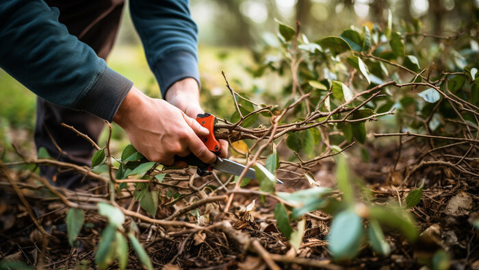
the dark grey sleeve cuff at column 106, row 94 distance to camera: 516 mm
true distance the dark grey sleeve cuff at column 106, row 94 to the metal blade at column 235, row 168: 245 mm
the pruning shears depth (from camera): 566 mm
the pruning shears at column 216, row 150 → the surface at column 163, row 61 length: 317 mm
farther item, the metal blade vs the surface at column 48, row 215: the surface at column 48, row 215
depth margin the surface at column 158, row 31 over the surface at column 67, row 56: 289 mm
